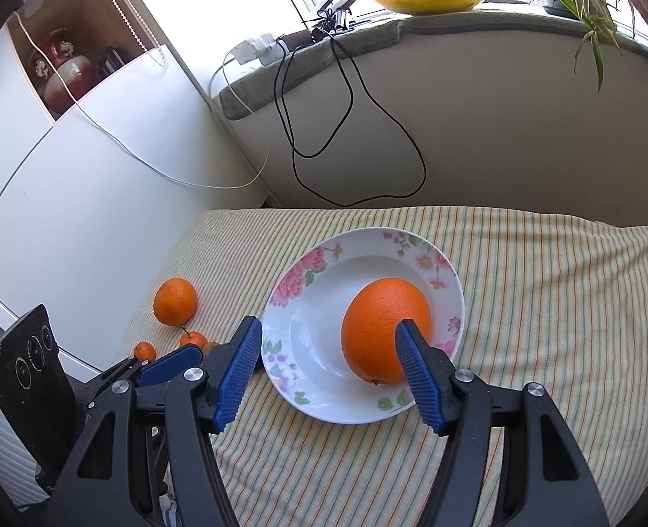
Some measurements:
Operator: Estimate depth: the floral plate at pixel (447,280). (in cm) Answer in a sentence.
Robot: By my estimate, the floral plate at pixel (447,280) is 18.9 centimeters from the camera.
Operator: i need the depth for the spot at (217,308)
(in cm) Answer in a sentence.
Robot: From the viewpoint of this photo, the spot at (217,308) is 33.3 centimeters away.
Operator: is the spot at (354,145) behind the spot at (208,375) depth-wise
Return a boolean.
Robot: True
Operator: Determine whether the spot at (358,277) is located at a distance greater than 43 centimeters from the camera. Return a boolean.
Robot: False
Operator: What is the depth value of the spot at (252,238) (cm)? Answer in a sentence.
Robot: From the lens, the spot at (252,238) is about 38.3 centimeters away.
